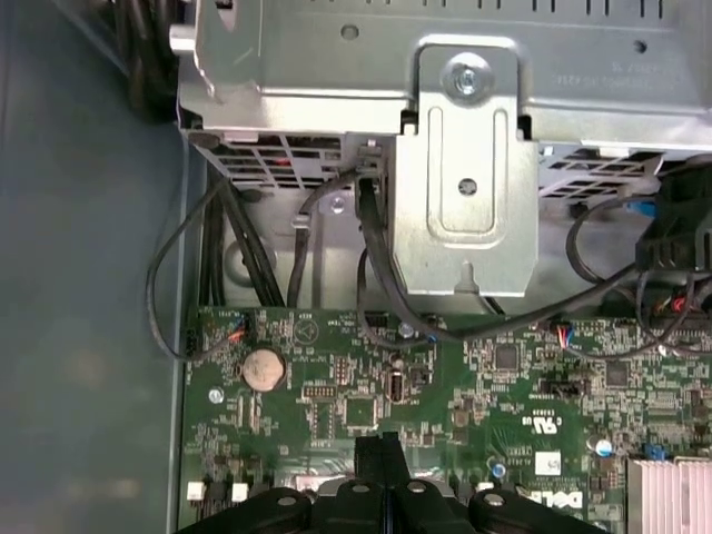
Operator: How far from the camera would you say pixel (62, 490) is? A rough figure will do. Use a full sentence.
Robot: Pixel (62, 490) has a depth from the camera of 127 millimetres.
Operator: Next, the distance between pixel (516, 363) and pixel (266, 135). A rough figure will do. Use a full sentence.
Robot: The straight-line distance between pixel (516, 363) and pixel (266, 135) is 164 millimetres.
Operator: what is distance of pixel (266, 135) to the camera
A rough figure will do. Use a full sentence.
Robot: Judging by eye, pixel (266, 135) is 154 millimetres from the camera.
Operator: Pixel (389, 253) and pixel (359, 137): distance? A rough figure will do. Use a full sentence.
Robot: Pixel (389, 253) and pixel (359, 137) are 41 millimetres apart.
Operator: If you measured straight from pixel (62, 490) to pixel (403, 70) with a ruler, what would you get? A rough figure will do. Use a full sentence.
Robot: Pixel (403, 70) lies at a distance from pixel (62, 490) of about 167 millimetres.
